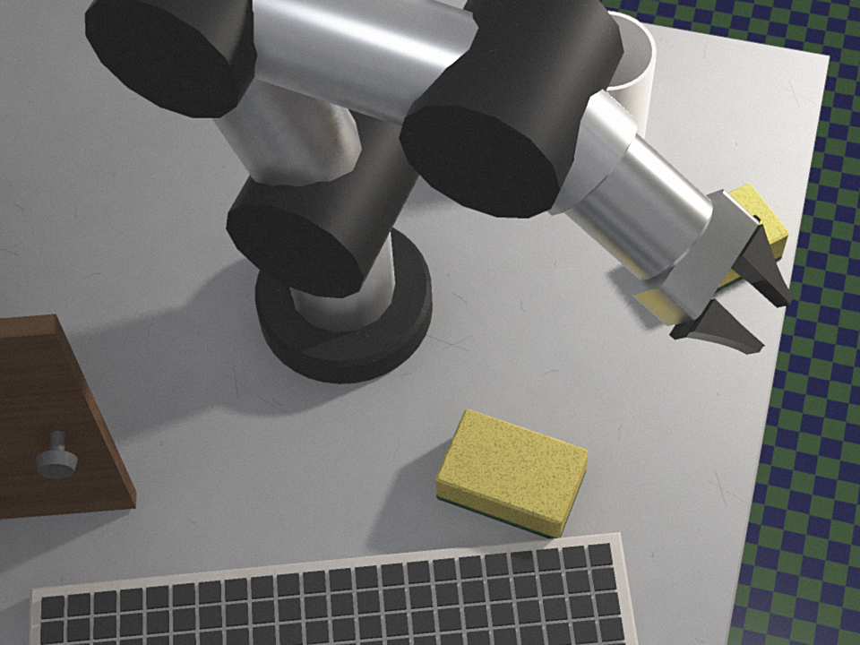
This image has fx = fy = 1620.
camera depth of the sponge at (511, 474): 3.9 feet
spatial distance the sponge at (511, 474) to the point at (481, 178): 0.9 feet
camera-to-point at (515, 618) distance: 3.8 feet
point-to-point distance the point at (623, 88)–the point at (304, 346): 1.1 feet
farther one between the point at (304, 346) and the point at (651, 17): the point at (651, 17)
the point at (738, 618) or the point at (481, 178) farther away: the point at (738, 618)
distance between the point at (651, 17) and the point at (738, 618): 3.4 feet
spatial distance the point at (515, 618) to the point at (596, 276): 1.0 feet
